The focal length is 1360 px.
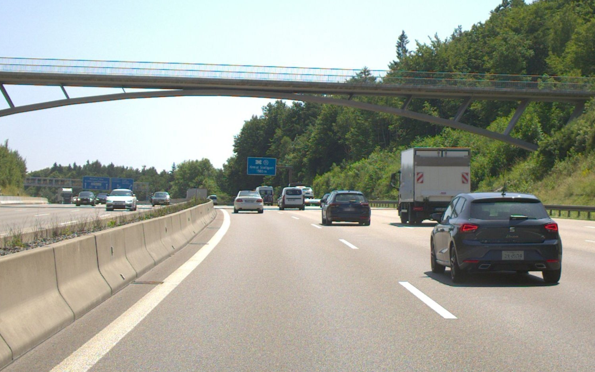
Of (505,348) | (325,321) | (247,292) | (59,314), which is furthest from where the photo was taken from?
(247,292)

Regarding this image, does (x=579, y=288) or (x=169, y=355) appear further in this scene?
(x=579, y=288)

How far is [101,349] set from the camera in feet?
40.9

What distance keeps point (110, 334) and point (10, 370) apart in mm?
2747

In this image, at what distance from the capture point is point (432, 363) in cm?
1170

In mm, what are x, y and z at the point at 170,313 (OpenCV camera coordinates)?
(-1502, 1489, 15984)

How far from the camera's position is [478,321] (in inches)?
601

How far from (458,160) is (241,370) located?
43803 millimetres

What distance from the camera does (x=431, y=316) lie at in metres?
15.8

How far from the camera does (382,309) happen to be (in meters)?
16.7

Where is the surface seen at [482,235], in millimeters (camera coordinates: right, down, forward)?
(2703, 716, 19835)

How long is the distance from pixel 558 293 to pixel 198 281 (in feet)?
17.9

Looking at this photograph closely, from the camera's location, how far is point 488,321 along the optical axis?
15.3 m

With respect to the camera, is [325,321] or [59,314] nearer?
[59,314]

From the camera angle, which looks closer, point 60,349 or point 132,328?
point 60,349

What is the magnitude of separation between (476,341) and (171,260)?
13841 mm

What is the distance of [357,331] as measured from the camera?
46.5ft

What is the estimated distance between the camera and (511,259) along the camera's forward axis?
19.6 metres

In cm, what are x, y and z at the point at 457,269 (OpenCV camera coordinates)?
(264, 136, 2233)

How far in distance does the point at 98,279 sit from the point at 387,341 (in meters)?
5.34

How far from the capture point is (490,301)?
17.9 meters

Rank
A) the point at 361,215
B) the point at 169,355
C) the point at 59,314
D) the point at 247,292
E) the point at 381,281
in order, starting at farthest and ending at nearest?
1. the point at 361,215
2. the point at 381,281
3. the point at 247,292
4. the point at 59,314
5. the point at 169,355

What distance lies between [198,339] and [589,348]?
380 cm
